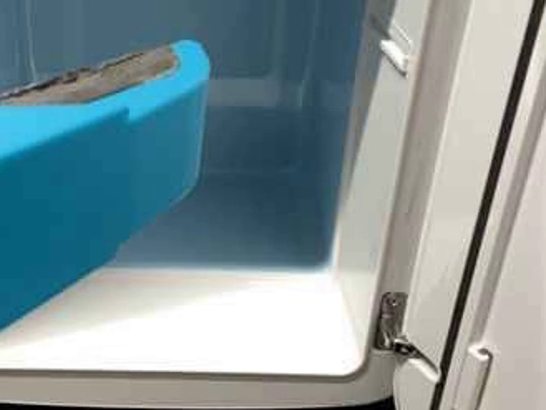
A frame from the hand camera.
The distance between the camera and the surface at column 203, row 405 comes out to 0.401 m.
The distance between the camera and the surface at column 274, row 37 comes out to 0.504 m.
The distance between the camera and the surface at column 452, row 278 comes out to 0.326 m.
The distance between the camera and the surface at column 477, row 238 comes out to 0.308 m.
